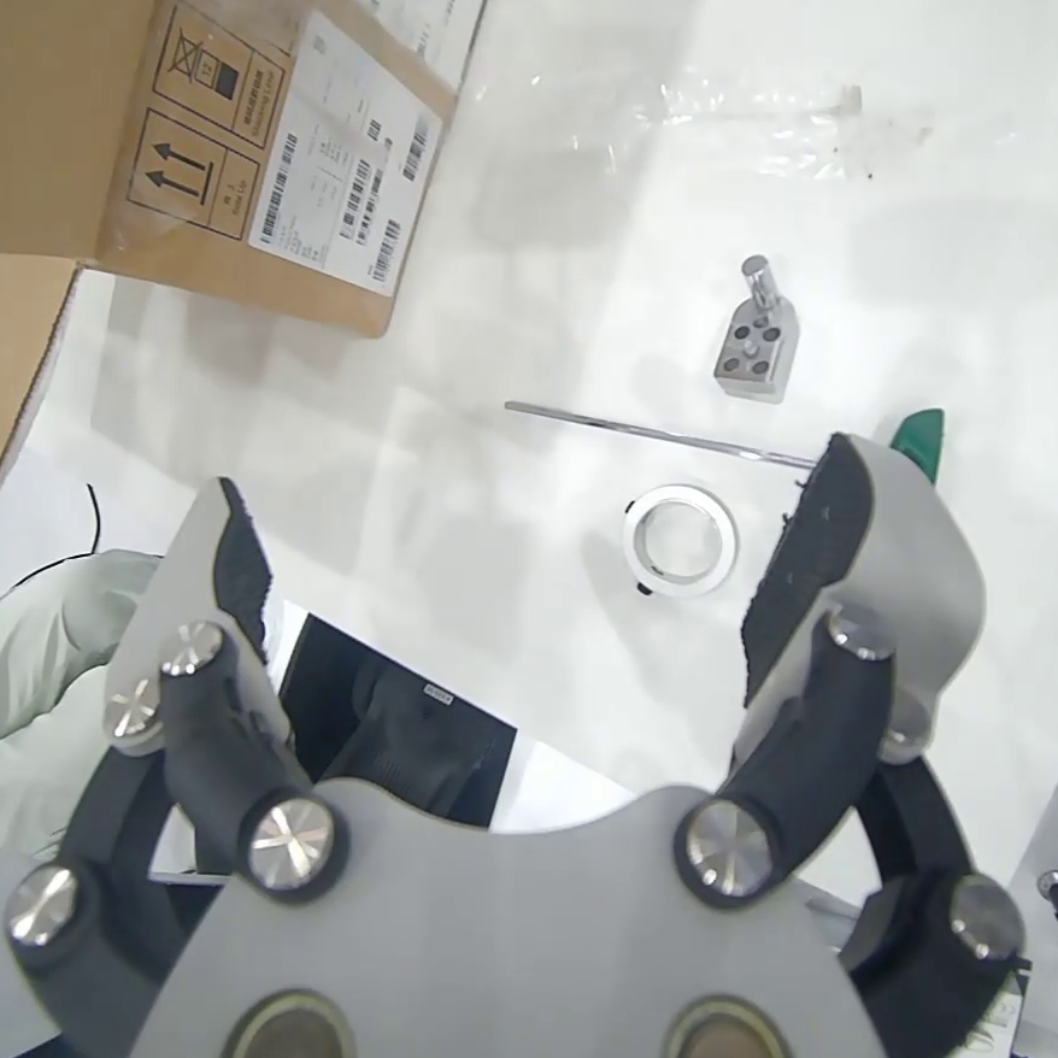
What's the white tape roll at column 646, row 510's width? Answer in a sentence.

The width of the white tape roll at column 646, row 510 is 0.051 m.

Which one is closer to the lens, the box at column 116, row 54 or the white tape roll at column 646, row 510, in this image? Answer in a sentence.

Of the two, the box at column 116, row 54 and the white tape roll at column 646, row 510, the one nearest the camera is the box.

